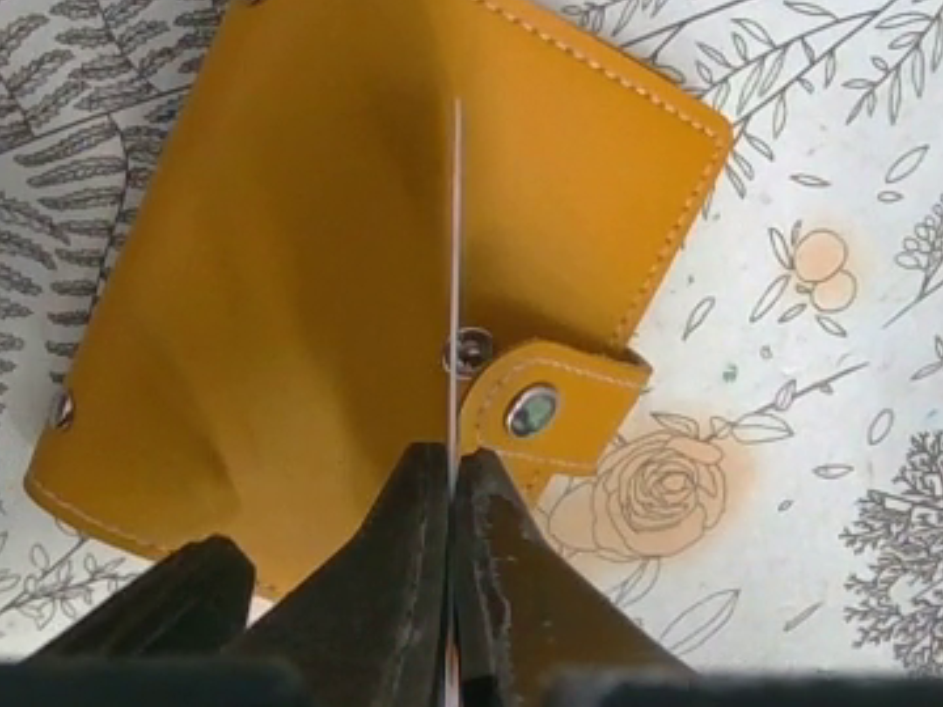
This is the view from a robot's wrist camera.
### Give the depth of the yellow wallet relative to the camera. Report lengths in centimetres.
~17.5 centimeters

### How much is the width of the yellow wallet, in centimetres?
~8.3 centimeters

